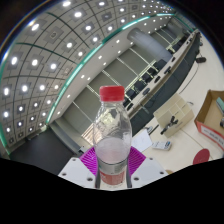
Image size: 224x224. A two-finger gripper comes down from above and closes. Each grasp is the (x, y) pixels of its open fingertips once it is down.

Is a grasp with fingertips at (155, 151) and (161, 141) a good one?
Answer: Yes

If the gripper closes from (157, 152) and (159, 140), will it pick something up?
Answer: Yes

